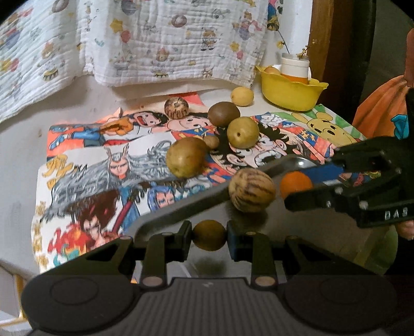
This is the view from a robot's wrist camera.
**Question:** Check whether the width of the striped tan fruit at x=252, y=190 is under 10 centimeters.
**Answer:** Yes.

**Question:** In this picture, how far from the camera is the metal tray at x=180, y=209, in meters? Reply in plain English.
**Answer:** Seen from the camera, the metal tray at x=180, y=209 lies at a depth of 0.21 meters.

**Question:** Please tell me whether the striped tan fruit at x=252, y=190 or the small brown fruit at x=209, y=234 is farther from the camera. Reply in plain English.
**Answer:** Of the striped tan fruit at x=252, y=190 and the small brown fruit at x=209, y=234, the more distant from the viewpoint is the striped tan fruit.

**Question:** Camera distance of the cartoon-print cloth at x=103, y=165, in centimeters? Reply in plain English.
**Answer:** The cartoon-print cloth at x=103, y=165 lies at roughly 26 centimeters from the camera.

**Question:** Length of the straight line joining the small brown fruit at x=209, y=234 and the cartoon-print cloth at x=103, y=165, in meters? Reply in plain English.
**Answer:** Straight-line distance, the small brown fruit at x=209, y=234 to the cartoon-print cloth at x=103, y=165: 0.21 meters.

